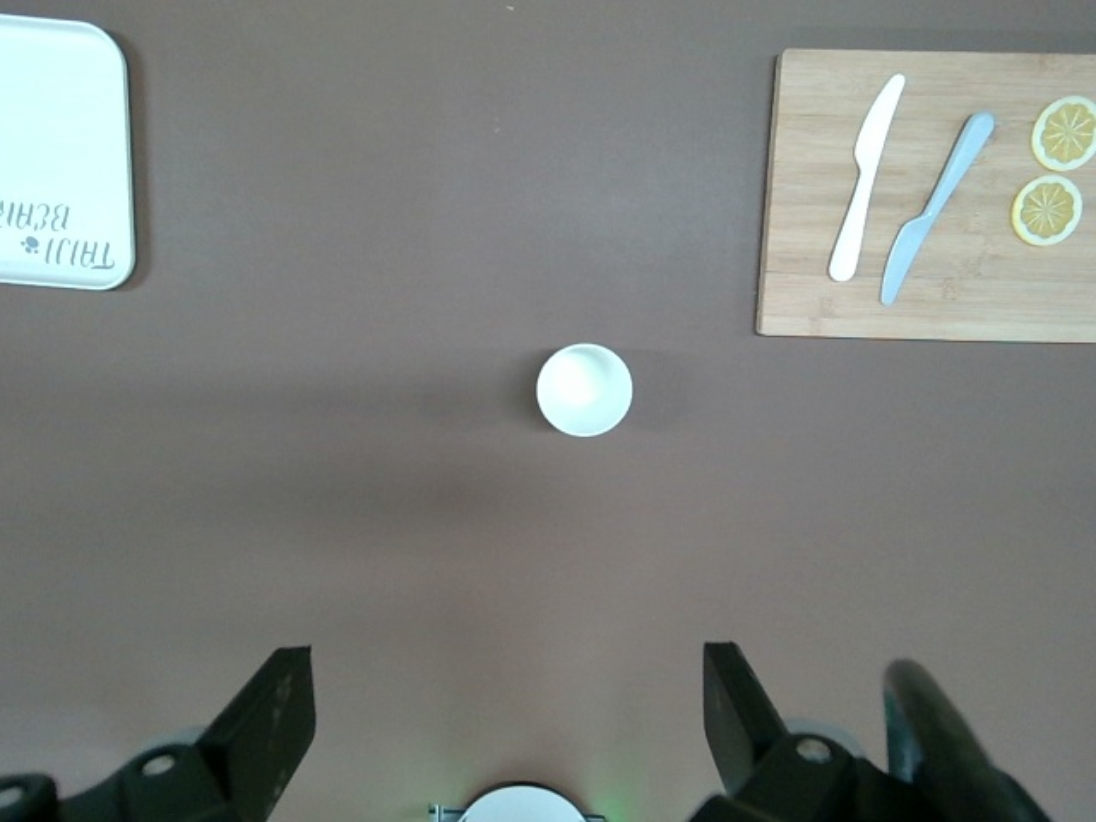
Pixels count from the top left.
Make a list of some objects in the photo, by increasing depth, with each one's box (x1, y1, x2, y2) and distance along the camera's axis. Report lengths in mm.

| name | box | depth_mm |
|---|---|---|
| white round object | [536, 344, 634, 437] | 545 |
| light blue knife | [880, 111, 995, 307] | 556 |
| white knife | [829, 74, 906, 283] | 563 |
| lemon slice | [1010, 175, 1082, 247] | 572 |
| wooden cutting board | [757, 50, 1096, 342] | 583 |
| white tray | [0, 15, 135, 289] | 584 |

